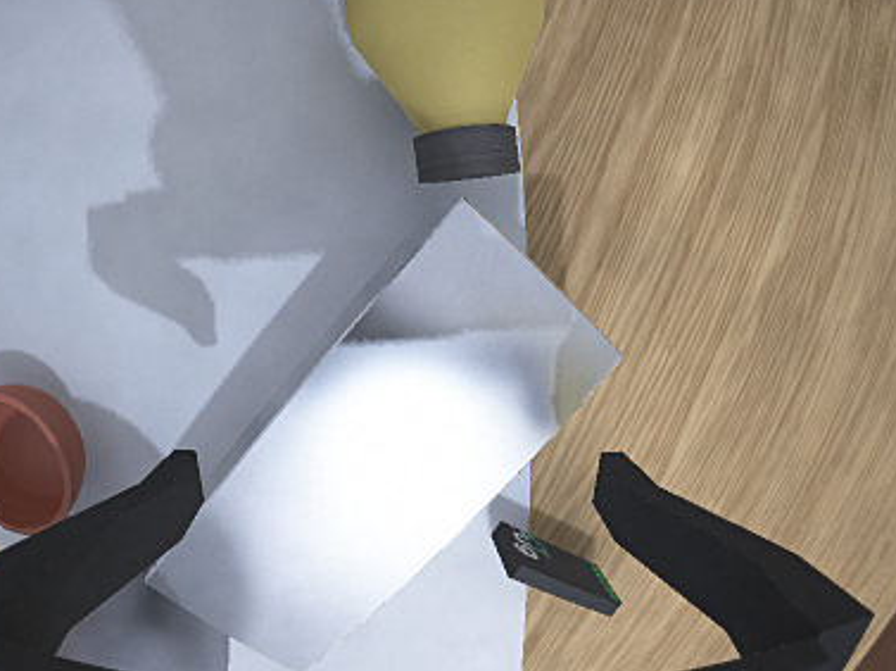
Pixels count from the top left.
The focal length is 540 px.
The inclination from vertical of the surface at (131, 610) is 5 deg.
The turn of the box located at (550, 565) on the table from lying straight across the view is 32 deg.
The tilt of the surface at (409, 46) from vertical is 43 deg.
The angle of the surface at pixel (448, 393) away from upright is 90 deg.
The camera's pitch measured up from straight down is 16 deg.
